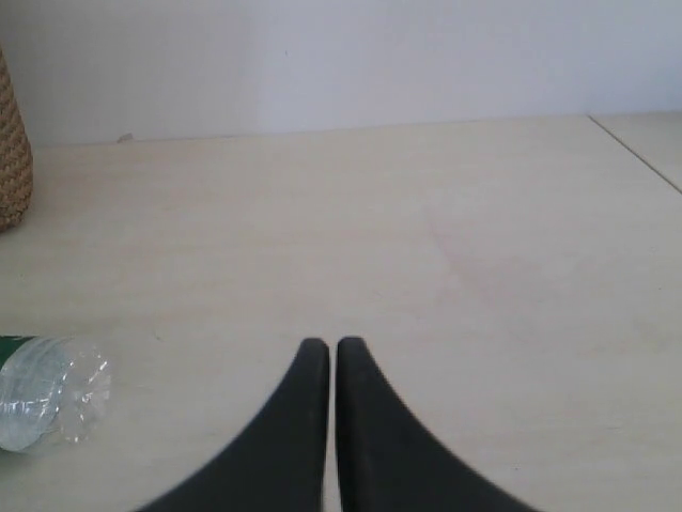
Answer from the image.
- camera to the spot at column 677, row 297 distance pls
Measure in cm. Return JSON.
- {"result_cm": 38.9}
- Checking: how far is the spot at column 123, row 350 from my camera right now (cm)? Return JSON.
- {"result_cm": 36.8}
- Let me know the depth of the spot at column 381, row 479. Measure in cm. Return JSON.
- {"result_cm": 6.7}
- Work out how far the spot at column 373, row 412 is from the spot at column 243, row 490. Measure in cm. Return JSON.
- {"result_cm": 2.7}
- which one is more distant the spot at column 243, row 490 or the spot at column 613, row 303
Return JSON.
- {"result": "spot at column 613, row 303"}
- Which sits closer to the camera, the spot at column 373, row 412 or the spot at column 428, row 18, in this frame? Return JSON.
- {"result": "spot at column 373, row 412"}
